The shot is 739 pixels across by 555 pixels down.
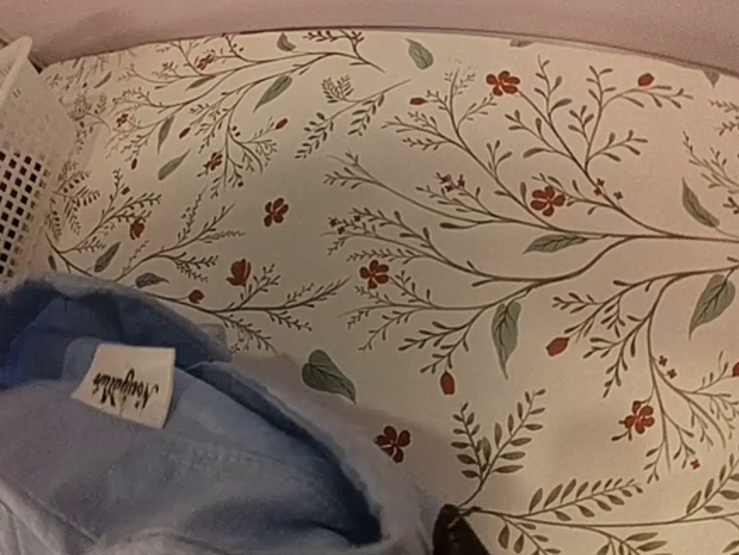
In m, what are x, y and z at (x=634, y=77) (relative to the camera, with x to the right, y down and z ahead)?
(0.142, -0.107, 0.214)

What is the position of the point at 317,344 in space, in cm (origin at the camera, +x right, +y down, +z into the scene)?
(-2.5, 3.3, 23.1)

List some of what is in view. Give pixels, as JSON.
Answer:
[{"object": "collar", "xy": [133, 369]}]

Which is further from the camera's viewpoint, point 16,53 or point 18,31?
point 18,31

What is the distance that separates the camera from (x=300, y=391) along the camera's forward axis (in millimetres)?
226

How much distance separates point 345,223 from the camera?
24.7 centimetres

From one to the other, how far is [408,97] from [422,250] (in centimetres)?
9.5

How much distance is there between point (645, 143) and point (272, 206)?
8.02 inches

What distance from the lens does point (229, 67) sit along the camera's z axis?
327mm

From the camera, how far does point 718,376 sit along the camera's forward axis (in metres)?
0.161

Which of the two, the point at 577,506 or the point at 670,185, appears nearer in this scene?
the point at 577,506

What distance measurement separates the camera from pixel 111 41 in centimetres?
42.6

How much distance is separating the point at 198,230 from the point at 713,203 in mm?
286

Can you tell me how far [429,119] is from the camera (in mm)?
249

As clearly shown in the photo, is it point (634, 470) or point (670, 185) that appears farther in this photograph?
point (670, 185)

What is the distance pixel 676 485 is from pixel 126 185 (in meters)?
0.388

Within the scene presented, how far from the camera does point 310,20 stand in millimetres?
321

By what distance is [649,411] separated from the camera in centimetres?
16.9
